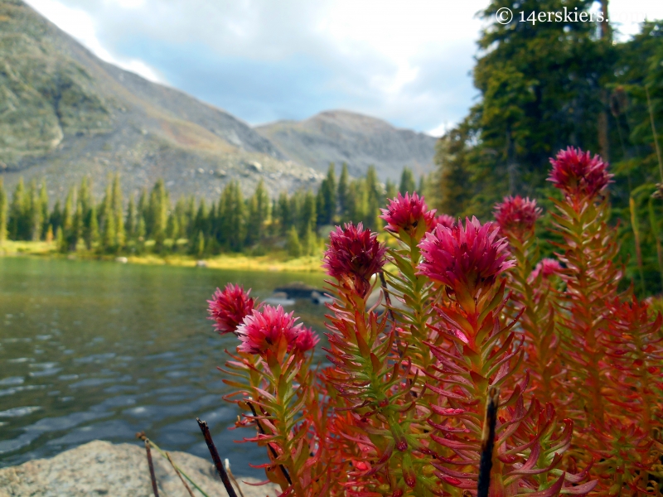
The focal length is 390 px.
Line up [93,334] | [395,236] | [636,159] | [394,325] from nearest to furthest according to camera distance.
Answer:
[394,325], [395,236], [636,159], [93,334]

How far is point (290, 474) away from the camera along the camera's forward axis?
1296 mm

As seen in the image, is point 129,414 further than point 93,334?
No

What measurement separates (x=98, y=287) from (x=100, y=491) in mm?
37145

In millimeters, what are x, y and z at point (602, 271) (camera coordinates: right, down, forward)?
(1366, 115, 1939)

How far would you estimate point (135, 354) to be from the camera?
47.7 ft

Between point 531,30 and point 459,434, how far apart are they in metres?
29.4

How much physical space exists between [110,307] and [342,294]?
27.3 metres

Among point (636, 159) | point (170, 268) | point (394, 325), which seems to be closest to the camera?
point (394, 325)

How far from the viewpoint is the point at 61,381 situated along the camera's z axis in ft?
36.1

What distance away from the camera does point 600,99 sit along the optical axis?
21.6 m

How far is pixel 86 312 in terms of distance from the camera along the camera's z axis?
2217 cm

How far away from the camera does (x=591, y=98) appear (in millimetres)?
21141

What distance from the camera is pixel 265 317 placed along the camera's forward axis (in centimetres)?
127

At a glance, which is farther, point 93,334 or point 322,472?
point 93,334

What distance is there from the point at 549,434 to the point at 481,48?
3039 cm

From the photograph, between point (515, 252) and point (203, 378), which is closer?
point (515, 252)

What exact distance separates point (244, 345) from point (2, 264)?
69315 mm

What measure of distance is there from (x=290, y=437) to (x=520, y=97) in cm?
2230

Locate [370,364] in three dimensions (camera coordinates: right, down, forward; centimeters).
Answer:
(11, 32, 107)

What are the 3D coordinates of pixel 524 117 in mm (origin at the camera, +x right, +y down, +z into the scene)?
(10593, -7221, 21188)

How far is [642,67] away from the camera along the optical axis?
20.8 meters

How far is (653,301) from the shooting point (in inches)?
115
